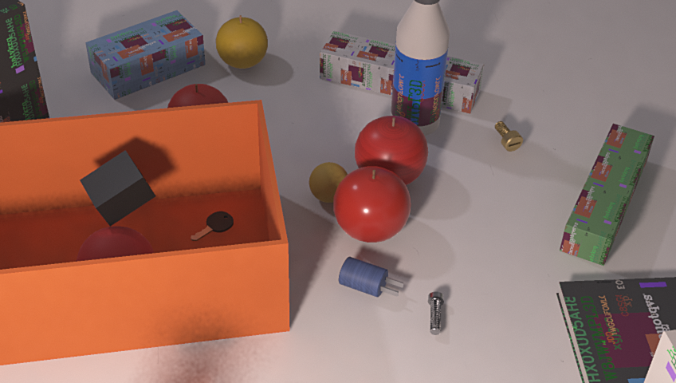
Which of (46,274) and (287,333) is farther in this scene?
(287,333)

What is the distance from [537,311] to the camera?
39.43 inches

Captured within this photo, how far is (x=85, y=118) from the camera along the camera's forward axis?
1.01 metres

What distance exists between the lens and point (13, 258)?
3.386 feet

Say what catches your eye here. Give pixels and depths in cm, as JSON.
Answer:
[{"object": "bolt", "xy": [435, 311], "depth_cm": 98.3}, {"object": "plug", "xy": [367, 278], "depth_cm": 99.6}]

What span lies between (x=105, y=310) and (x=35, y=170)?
206 mm

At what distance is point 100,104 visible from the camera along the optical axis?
1.22m

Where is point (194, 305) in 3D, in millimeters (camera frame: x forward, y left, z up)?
(929, 129, -102)

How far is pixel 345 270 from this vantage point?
3.287 feet

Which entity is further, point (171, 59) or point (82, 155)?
point (171, 59)

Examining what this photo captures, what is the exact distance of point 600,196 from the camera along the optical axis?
1064mm

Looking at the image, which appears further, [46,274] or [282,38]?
[282,38]

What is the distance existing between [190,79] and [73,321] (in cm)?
42.3

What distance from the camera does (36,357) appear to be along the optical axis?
0.94 meters

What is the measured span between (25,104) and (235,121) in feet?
0.83

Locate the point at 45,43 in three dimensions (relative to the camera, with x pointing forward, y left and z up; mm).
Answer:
(1300, 368, 186)

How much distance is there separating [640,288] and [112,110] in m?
0.62

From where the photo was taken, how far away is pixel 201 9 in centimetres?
136.3
